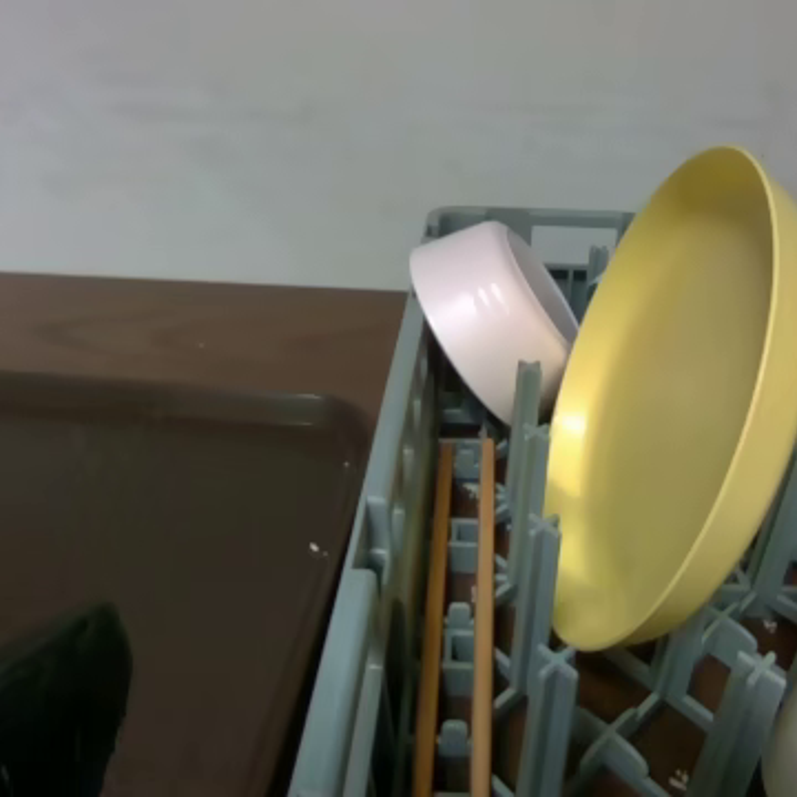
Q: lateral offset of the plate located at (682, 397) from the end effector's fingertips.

For the plate located at (682, 397): 8.1 cm to the right.

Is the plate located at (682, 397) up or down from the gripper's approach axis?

In the gripper's frame, pointing straight at the plate located at (682, 397) requires the gripper to move down.

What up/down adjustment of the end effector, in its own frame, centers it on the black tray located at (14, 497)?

The TCP, moving up or down in the gripper's own frame to center on the black tray located at (14, 497), needs to go 12.8 cm down.

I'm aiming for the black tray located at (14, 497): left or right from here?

Confirmed: left.

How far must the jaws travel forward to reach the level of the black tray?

23.8 cm from the fingertips.

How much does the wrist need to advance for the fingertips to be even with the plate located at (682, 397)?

17.8 cm along the approach axis.

